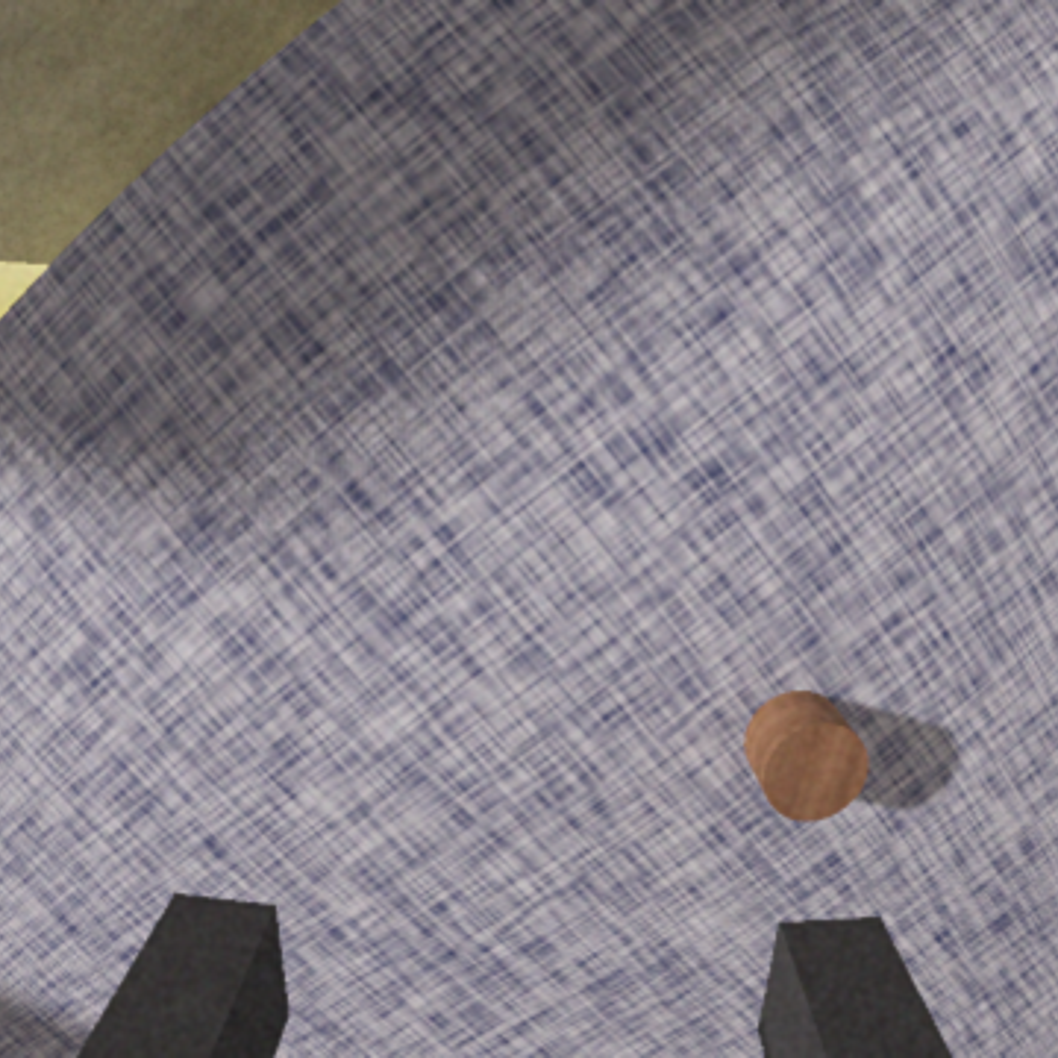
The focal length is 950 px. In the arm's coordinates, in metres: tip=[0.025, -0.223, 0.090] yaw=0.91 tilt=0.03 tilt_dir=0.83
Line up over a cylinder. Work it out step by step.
Cylinder: at (806, 756)
Spot straight below the gripper: (520, 629)
Offset right in the picture ≈ 0.070 m
Offset up in the picture ≈ -0.024 m
Picture right, in the arm's axes = (cos(yaw), sin(yaw)) = (cos(0.91), sin(0.91)) = (0.614, 0.790)
Picture up, in the arm's axes = (-sin(yaw), cos(yaw)) = (-0.790, 0.614)
Move = offset right × picture right + offset up × picture up = 0.070 × (0.614, 0.790) + (-0.024) × (-0.790, 0.614) = (0.062, 0.041) m
Goal = tip + move = (0.025, -0.223) + (0.062, 0.041) = (0.087, -0.182) m
Distance to move = √(0.062² + 0.041²) = 0.074 m
Lined up to begin with (within 0.02 m)? 0.074 ≥ 0.02, so no
